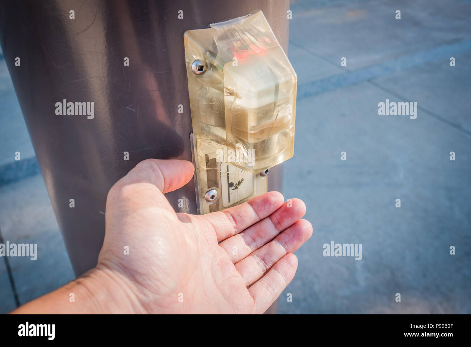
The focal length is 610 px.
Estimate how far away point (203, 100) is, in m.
0.57
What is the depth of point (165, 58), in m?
0.54
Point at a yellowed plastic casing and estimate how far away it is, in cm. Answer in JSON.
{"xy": [238, 107], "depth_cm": 54.5}
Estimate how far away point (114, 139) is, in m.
0.57
